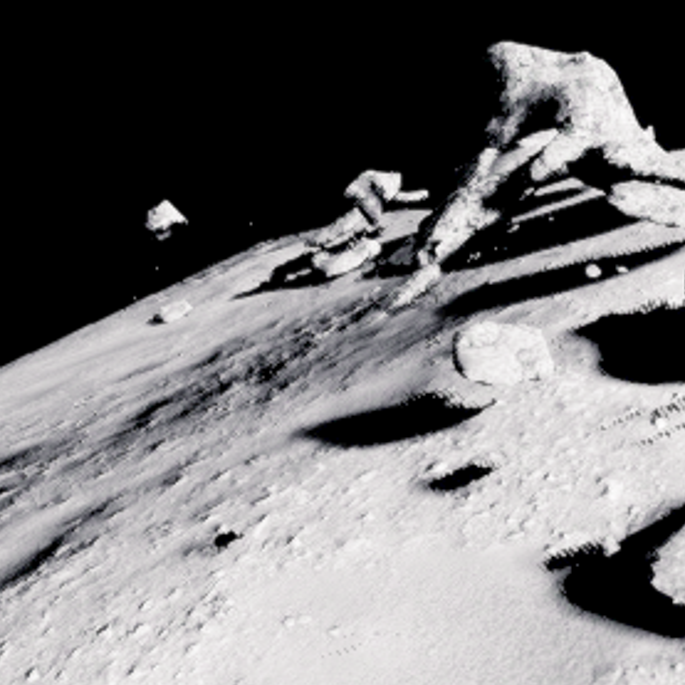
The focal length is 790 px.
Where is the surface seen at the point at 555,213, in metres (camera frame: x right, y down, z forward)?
(2.64, -1.58, 9.61)

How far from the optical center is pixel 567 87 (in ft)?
42.6

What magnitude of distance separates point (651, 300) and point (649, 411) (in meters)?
1.50

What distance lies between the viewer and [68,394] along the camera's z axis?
919 cm

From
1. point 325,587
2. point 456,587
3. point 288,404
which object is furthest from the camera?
point 288,404

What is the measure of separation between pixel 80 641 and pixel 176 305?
31.5 ft

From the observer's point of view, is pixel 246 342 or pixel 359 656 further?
pixel 246 342

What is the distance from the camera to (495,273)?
763 centimetres

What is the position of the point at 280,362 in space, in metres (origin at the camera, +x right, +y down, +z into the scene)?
(-0.48, 0.20, 7.29)

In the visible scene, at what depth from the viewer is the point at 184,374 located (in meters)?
8.34

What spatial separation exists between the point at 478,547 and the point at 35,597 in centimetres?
216

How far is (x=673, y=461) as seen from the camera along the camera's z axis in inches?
130

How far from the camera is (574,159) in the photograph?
8083 mm

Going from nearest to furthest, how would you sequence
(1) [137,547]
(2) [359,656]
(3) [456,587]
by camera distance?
1. (2) [359,656]
2. (3) [456,587]
3. (1) [137,547]

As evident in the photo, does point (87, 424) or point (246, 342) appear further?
point (246, 342)

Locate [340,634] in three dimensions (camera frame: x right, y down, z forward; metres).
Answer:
(0.00, 1.09, 2.92)

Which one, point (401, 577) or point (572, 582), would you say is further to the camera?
point (401, 577)

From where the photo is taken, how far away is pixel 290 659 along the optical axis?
2883 mm

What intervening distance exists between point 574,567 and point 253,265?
40.0ft

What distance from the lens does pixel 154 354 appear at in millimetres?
10039

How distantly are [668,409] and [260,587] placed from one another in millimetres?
2098

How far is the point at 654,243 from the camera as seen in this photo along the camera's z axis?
6547 mm

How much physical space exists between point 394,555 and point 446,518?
30 centimetres
